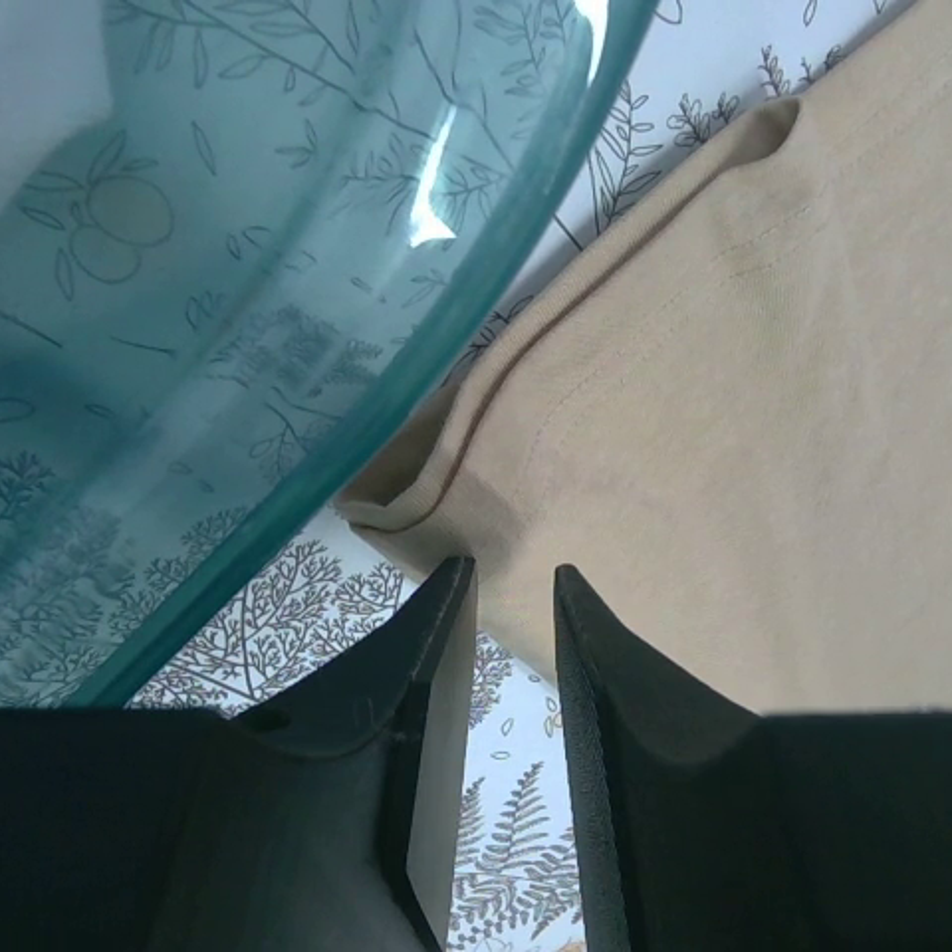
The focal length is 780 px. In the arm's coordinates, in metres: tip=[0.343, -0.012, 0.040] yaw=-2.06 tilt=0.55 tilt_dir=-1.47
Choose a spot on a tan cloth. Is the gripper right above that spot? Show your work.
Tan cloth: pixel (833, 415)
Going straight down, the gripper lands at: (462, 517)
Error right in the picture ≈ 0.107 m
Error up in the picture ≈ -0.002 m
Picture right, in the arm's axes = (cos(yaw), sin(yaw)) = (cos(-2.06), sin(-2.06)) = (-0.470, -0.883)
Picture up, in the arm's axes = (-sin(yaw), cos(yaw)) = (0.883, -0.470)
Move = error right × picture right + error up × picture up = 0.107 × (-0.470, -0.883) + (-0.002) × (0.883, -0.470) = (-0.052, -0.094) m
Target = tip + move = (0.343, -0.012) + (-0.052, -0.094) = (0.291, -0.106) m
Length of the move = √((-0.052)² + (-0.094)²) = 0.107 m
Lined up (within 0.02 m)? 0.107 ≥ 0.02, so no
